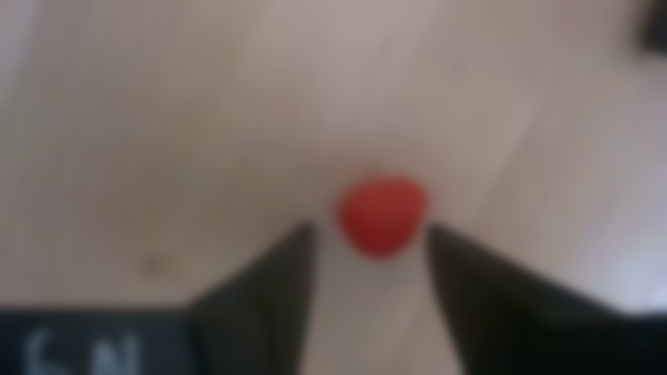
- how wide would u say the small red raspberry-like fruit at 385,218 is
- About 1 inch.
